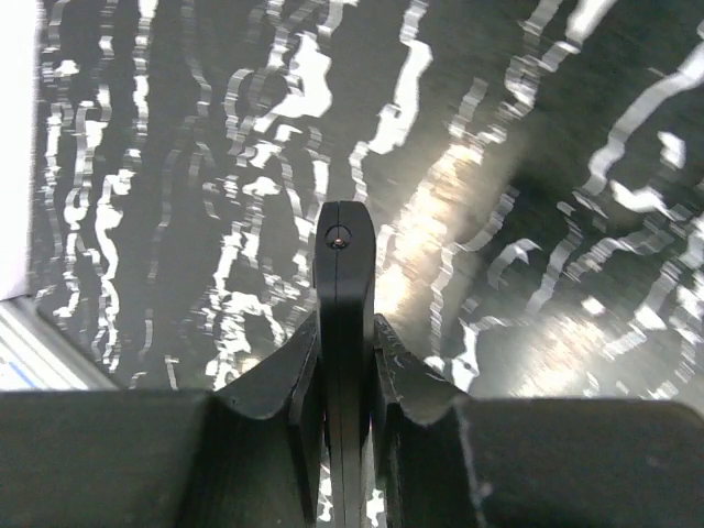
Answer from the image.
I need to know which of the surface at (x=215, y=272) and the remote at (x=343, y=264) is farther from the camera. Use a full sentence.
Of the surface at (x=215, y=272) and the remote at (x=343, y=264), the camera is farther from the surface at (x=215, y=272).
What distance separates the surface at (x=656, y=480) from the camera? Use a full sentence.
In camera coordinates, the surface at (x=656, y=480) has a depth of 30mm.
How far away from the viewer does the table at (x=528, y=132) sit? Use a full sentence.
The camera's distance to the table at (x=528, y=132) comes out to 182mm.
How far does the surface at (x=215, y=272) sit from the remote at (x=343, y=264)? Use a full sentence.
The remote at (x=343, y=264) and the surface at (x=215, y=272) are 212mm apart.
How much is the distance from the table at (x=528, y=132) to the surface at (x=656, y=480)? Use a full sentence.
The surface at (x=656, y=480) lies at a distance from the table at (x=528, y=132) of about 176mm.
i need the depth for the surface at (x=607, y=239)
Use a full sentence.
The surface at (x=607, y=239) appears at a camera distance of 177mm.
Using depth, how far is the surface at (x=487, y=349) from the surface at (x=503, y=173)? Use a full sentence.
The direct distance between the surface at (x=487, y=349) and the surface at (x=503, y=173) works out to 85mm.
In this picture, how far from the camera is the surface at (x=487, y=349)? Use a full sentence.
The surface at (x=487, y=349) is at a depth of 212mm.
